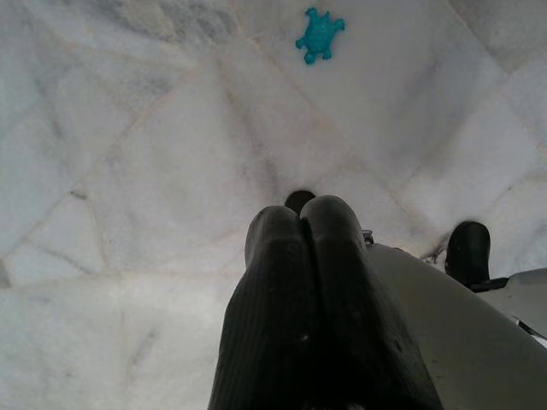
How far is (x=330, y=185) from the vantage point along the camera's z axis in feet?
2.046

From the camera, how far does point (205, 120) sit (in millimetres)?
619

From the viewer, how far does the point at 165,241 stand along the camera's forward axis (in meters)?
0.644

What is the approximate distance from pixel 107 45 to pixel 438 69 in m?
0.577

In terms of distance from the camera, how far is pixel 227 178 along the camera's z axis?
629 mm

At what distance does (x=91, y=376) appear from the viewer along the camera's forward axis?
0.680 metres

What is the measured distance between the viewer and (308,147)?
61.7 centimetres

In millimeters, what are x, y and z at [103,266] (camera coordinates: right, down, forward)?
(-321, 115, 652)

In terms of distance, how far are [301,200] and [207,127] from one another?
0.210 m

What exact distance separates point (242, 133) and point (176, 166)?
0.132 m

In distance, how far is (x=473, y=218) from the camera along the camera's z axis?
0.628 m

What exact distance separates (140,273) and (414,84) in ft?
1.958

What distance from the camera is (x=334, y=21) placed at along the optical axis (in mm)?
589

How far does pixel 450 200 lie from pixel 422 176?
68 millimetres

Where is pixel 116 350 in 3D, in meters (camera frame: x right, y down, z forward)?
(-0.306, 0.279, 0.671)

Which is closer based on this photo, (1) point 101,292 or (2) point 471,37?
(2) point 471,37

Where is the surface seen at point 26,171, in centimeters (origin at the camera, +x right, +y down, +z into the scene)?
(-45.8, -6.3, 64.3)

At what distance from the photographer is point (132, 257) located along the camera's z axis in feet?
2.127

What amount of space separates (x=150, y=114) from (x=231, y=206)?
8.49 inches
